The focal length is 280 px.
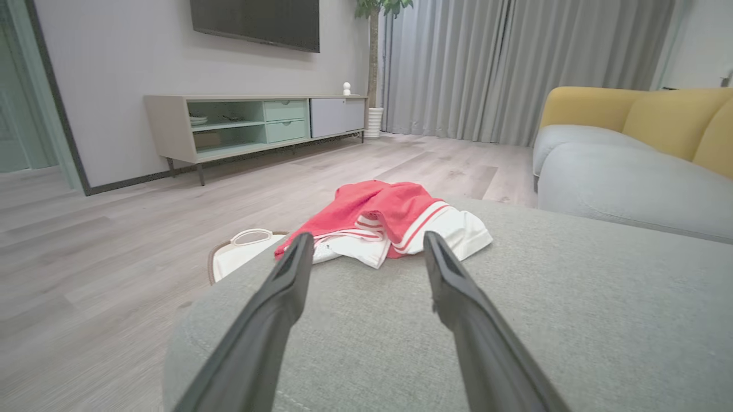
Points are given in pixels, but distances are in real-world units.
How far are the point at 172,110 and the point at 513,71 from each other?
3.394m

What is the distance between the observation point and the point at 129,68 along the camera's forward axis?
1462mm

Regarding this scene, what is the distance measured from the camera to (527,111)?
127.08 inches

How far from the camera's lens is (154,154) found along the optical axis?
1.694 m

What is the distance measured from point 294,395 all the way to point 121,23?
205.5 centimetres

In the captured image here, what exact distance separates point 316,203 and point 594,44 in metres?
3.374

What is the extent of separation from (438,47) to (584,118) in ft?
6.434

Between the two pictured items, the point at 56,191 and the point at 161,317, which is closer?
the point at 161,317

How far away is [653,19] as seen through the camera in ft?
8.113

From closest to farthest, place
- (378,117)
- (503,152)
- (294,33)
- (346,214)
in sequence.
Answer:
(346,214)
(294,33)
(503,152)
(378,117)

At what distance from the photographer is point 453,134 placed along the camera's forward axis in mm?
3684

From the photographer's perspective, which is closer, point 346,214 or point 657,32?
point 346,214

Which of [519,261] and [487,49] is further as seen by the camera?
[487,49]

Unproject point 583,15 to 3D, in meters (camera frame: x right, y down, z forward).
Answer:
(2.210, -2.091, 2.709)

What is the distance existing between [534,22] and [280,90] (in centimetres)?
279.5

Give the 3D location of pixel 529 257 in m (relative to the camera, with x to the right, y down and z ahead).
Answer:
(0.187, 0.044, 0.320)

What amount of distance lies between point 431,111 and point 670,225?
11.508ft

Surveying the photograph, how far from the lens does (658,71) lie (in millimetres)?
2519

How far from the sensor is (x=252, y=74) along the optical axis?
7.000 feet

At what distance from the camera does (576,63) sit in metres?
2.870

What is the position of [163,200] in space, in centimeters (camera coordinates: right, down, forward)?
(-106.8, -10.1, 144.7)

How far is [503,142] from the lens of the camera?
3444 millimetres

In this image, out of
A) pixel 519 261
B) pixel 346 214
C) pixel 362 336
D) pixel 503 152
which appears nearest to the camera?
pixel 362 336
